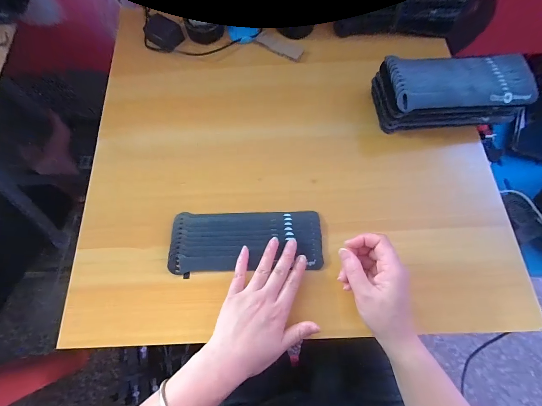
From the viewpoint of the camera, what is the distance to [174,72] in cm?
47.8

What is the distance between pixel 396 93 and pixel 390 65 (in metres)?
0.049

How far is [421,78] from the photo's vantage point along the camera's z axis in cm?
38.2

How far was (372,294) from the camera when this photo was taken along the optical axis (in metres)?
0.277

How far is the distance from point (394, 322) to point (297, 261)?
12.5 centimetres

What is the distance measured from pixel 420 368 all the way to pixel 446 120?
0.359 m

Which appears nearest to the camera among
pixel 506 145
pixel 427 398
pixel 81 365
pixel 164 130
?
pixel 427 398

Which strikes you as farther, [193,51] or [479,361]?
[479,361]

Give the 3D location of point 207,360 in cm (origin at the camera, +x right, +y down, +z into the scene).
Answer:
(-6.4, 15.9, 25.7)

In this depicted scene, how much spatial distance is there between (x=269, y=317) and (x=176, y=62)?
0.475 meters

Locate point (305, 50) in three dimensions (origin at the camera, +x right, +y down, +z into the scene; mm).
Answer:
(65, -290, 507)

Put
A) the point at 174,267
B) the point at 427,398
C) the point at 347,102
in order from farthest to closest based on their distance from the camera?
the point at 347,102 → the point at 174,267 → the point at 427,398

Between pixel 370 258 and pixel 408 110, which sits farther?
pixel 408 110

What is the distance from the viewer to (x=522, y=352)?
0.761 meters

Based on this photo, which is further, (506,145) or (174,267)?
(506,145)

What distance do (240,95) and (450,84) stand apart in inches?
13.14

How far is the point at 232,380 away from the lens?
25.3 centimetres

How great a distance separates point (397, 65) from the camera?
0.382 meters

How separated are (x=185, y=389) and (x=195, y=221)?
0.197 meters

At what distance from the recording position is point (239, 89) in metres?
0.486

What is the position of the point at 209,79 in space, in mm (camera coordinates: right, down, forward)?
(-111, -224, 478)

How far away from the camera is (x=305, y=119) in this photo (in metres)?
0.495

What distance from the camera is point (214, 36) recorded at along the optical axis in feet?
1.729
